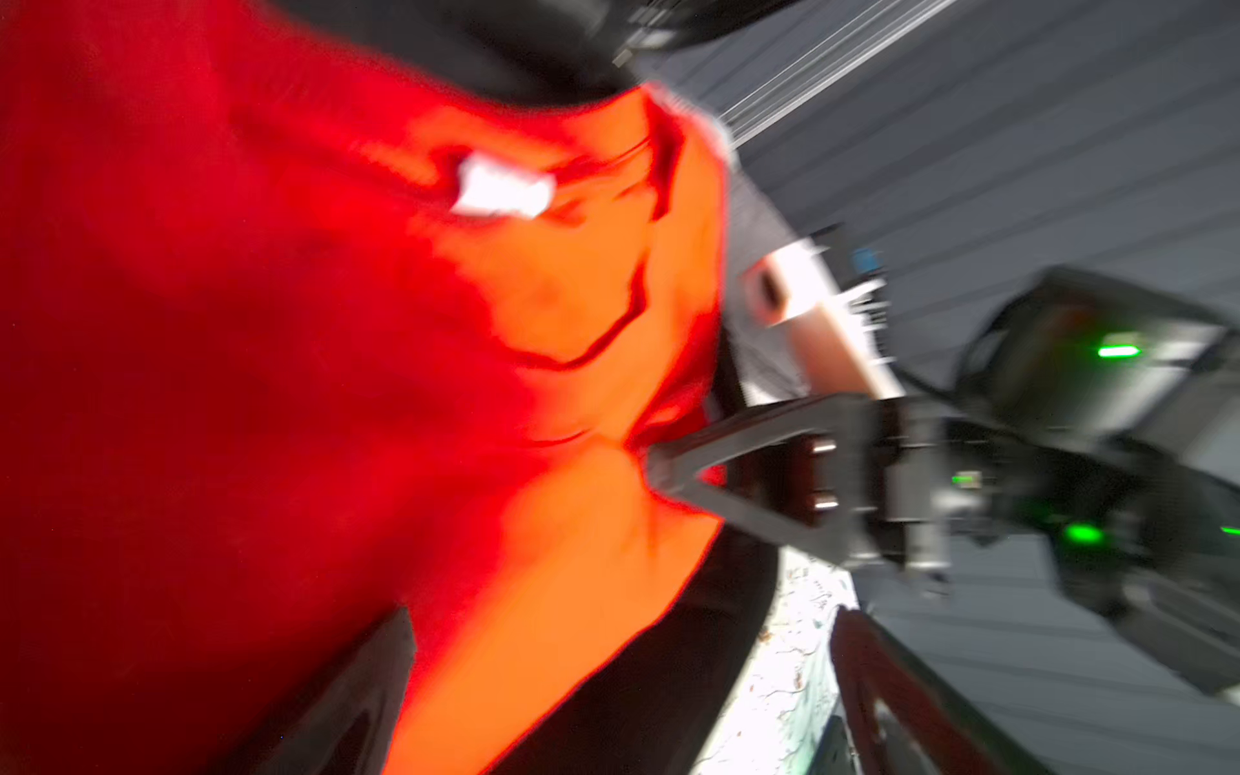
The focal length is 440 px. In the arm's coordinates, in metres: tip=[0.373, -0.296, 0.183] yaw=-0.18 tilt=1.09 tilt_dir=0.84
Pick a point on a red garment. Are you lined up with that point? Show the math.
Red garment: at (338, 396)
Going straight down, the gripper lands at: (497, 625)
Offset right in the image ~ -0.053 m
Offset up in the image ~ 0.049 m
Image right, in the arm's axes = (cos(yaw), sin(yaw)) = (cos(-0.18), sin(-0.18)) = (0.984, -0.179)
Image up, in the arm's axes = (-sin(yaw), cos(yaw)) = (0.179, 0.984)
Move = offset right * image right + offset up * image up = -0.053 * (0.984, -0.179) + 0.049 * (0.179, 0.984) = (-0.043, 0.058) m
Goal = tip + move = (0.373, -0.296) + (-0.043, 0.058) = (0.330, -0.238) m
Length of the move = sqrt((-0.043)**2 + 0.058**2) = 0.072 m
Lined up (within 0.02 m)? 0.072 >= 0.02, so no
